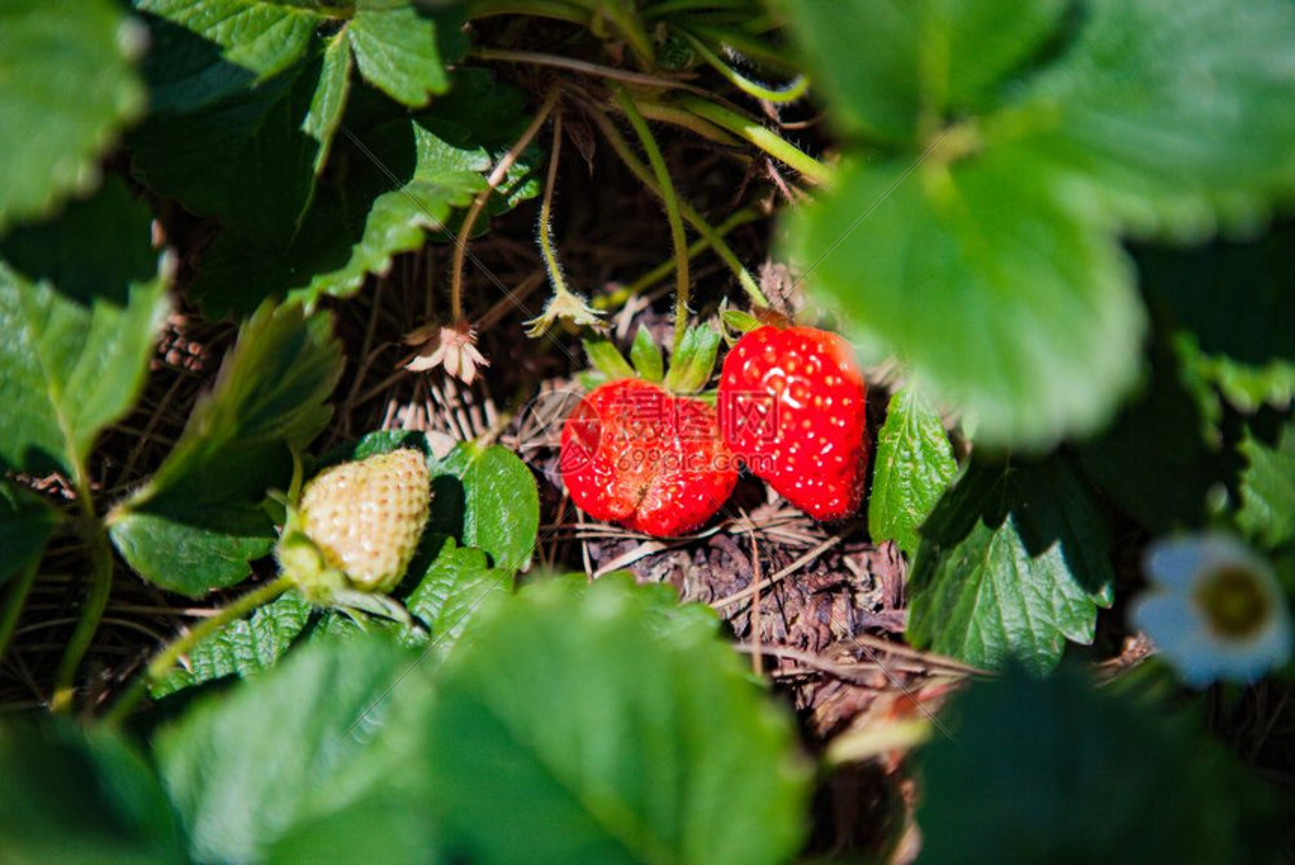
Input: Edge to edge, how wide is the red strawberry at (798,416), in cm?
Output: 2.4 centimetres
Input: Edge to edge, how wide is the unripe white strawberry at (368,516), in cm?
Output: 2.1 centimetres
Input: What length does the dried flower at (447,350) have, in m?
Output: 0.014 metres
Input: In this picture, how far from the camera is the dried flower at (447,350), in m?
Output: 0.253 metres
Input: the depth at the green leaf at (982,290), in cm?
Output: 18.2 centimetres
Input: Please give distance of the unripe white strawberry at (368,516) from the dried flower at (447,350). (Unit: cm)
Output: 3.9 centimetres
